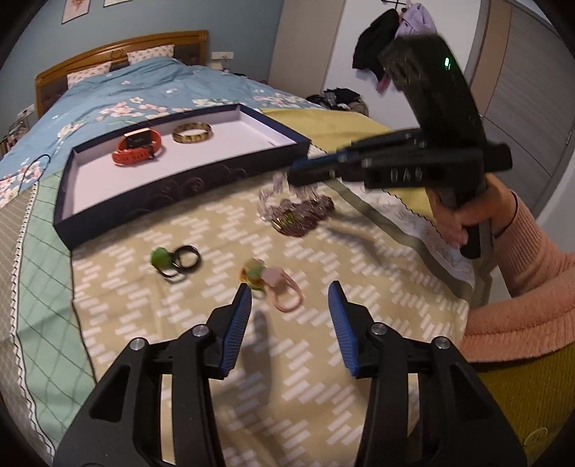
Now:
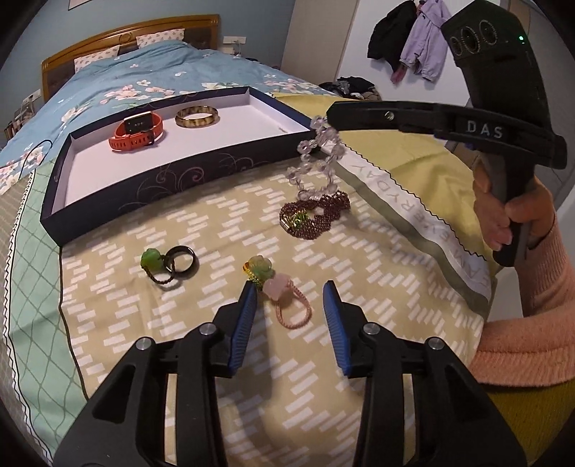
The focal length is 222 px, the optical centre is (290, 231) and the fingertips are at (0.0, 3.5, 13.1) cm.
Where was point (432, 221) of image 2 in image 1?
[413, 218]
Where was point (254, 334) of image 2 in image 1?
[253, 318]
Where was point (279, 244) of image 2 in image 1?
[272, 242]
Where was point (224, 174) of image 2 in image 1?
[221, 183]
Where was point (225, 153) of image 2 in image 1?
[222, 165]
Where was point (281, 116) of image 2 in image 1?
[270, 130]
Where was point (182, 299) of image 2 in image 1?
[189, 290]
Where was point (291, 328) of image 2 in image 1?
[285, 312]
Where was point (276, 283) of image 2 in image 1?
[271, 273]
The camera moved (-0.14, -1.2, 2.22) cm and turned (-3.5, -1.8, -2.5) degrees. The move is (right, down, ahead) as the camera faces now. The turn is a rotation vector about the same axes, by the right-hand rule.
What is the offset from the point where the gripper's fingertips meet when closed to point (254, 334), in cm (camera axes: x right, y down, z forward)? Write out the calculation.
Same point in image 1: (253, 318)
Lens distortion: too large to triangulate
Depth by eye: about 11.3 cm
Right of the camera: about -2.0 cm
Down from the camera: about 5.8 cm
Offset = (right, down, depth) - fingertips = (-2.0, 5.8, 11.3) - (0.0, 3.5, 13.1) = (-2.0, 2.3, -1.8) cm
Would closing now pinch that exact spot? maybe
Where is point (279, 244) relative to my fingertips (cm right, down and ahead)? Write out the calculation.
Same point in image 1: (272, 242)
Lens distortion: small
With the camera's turn undone = (272, 242) rotated by (3.5, 1.8, 2.5) degrees = (279, 228)
Shift in y = 228 - 244 = -16 px
Pixels from centre = 228 - 231 = -3 px
Depth = (focal length * move down - pixels from centre * move ahead) / shift = (222 * (-1.2) - (-3) * 2.22) / (-16) = (-266.4 - (-6.66)) / (-16) = -259.74 / (-16) = 16.2 cm
Right of the camera = (x - centre x) * depth / focal length = (279 - 290) * 16.2 / 222 = -0.8 cm
Down from the camera = (y - centre y) * depth / focal length = (244 - 231) * 16.2 / 222 = 0.9 cm
Offset = (right, down, depth) - fingertips = (-0.8, 0.9, 16.2) - (0.0, 3.5, 13.1) = (-0.8, -2.6, 3.1) cm
Would closing now pinch that exact spot? no
